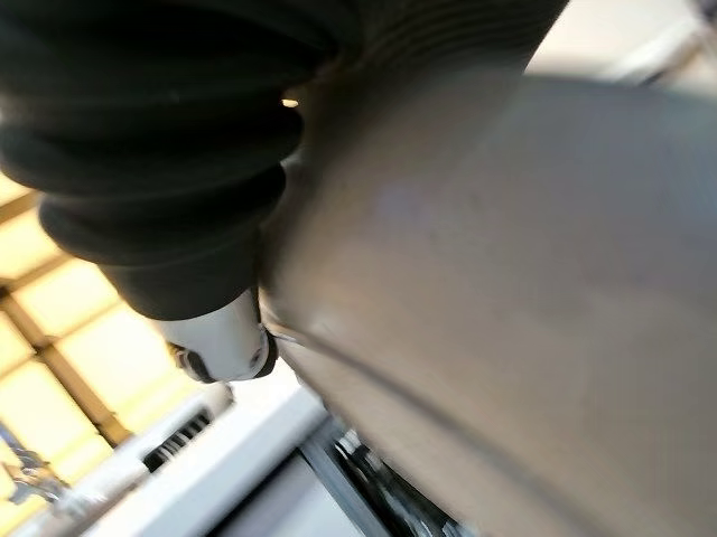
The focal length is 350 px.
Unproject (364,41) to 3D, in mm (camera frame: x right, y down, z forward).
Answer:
(4, -43, 62)

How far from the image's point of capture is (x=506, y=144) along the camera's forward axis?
0.069 metres

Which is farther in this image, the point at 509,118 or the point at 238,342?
the point at 238,342

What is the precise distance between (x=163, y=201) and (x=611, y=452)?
0.328 ft

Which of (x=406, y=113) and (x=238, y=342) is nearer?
(x=406, y=113)

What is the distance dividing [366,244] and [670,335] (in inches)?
2.39

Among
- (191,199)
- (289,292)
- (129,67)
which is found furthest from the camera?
(289,292)

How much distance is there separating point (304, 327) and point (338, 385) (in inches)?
0.78

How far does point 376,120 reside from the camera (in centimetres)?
7.3

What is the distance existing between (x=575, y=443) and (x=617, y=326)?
2.7 centimetres

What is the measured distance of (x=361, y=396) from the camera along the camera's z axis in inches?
3.87

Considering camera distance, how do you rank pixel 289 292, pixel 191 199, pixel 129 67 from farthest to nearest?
pixel 289 292 > pixel 191 199 > pixel 129 67

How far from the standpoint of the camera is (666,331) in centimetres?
6.0

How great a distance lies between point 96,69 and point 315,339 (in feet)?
0.227

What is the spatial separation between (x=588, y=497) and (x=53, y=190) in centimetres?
12.1

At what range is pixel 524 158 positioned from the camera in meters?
0.068

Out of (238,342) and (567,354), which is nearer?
(567,354)

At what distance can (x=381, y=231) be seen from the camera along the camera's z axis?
87 mm

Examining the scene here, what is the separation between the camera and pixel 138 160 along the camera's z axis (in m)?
0.057

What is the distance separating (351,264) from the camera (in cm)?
9.3

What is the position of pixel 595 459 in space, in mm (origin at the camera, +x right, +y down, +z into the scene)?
(52, 36, 73)

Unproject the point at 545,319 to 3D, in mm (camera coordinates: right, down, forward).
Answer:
(41, 7, 72)

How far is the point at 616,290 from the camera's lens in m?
0.063
